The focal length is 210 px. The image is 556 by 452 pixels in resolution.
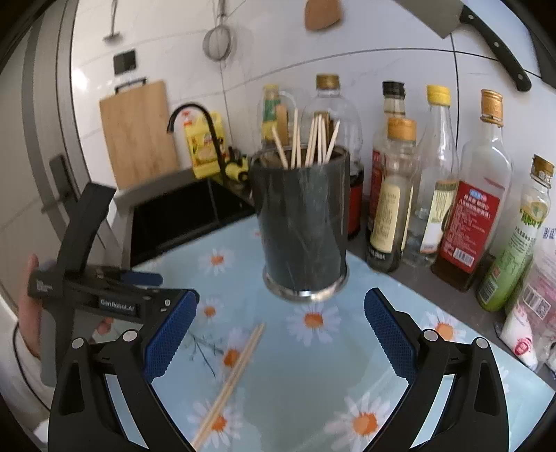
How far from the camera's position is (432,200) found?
0.205 meters

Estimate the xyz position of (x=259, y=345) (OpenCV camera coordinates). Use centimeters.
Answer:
(-1.9, 12.2, 20.7)

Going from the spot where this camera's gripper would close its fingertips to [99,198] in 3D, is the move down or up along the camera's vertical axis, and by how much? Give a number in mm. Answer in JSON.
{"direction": "up", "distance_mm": 63}

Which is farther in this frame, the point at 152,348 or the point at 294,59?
the point at 294,59

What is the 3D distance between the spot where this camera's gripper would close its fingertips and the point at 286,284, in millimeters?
127

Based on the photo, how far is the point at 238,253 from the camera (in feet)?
1.134

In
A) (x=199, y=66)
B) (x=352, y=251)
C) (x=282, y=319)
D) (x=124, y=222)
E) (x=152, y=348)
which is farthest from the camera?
(x=199, y=66)

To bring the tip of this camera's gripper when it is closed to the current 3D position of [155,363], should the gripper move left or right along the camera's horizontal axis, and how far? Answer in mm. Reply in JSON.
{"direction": "left", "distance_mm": 48}

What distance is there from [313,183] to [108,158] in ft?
2.573

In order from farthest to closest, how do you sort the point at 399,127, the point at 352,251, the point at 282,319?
the point at 352,251 > the point at 282,319 > the point at 399,127

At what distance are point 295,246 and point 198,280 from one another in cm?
17.2

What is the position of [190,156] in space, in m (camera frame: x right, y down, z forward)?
(-0.333, -0.284, 0.738)

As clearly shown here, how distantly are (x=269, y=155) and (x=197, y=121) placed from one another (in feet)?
1.948

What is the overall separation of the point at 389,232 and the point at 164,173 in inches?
29.79

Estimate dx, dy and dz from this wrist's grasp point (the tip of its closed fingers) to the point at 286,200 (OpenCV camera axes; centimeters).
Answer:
(0.6, -6.3, 5.8)

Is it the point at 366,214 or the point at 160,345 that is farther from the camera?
the point at 366,214

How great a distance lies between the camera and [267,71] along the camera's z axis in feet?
1.491

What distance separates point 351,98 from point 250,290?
1.174 feet

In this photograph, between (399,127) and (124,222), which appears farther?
(124,222)

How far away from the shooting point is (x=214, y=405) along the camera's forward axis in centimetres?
14.7

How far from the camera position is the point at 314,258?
220mm

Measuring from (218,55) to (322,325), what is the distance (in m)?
0.807

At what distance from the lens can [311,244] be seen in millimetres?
210

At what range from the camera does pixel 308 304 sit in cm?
24.8

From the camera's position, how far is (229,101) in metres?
0.696

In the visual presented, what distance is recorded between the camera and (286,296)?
0.257 metres

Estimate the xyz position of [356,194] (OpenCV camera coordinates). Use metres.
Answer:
(0.116, -0.054, 0.299)
